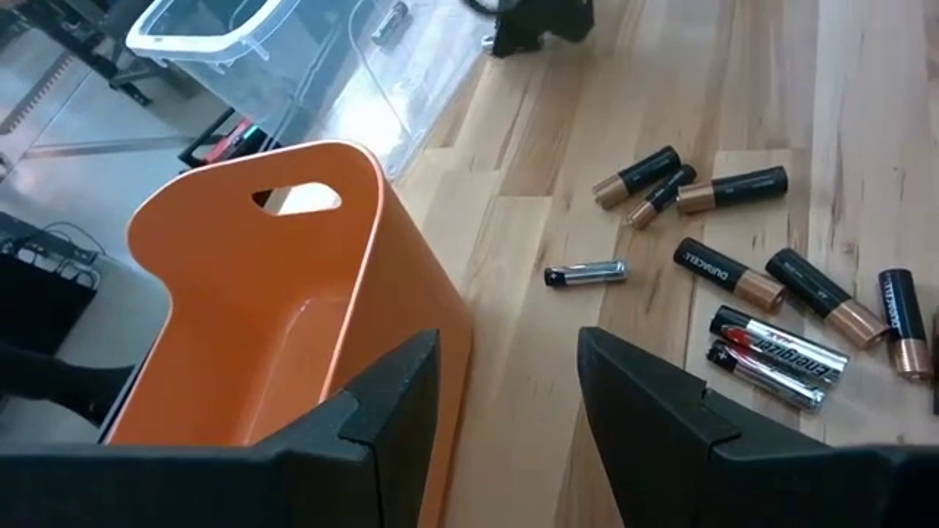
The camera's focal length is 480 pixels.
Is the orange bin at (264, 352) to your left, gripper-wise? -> yes
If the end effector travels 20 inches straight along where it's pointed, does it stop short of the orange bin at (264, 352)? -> no
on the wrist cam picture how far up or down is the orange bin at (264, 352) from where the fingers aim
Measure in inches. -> 4.4 inches down
